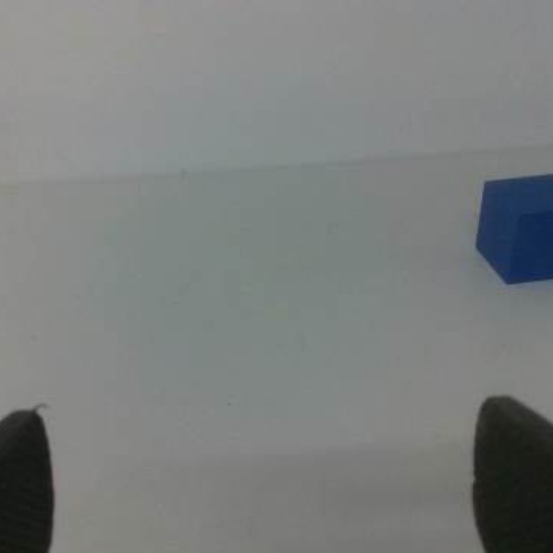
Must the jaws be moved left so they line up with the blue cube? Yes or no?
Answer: no
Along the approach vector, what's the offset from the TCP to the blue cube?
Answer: Roughly 298 mm ahead of the tips.
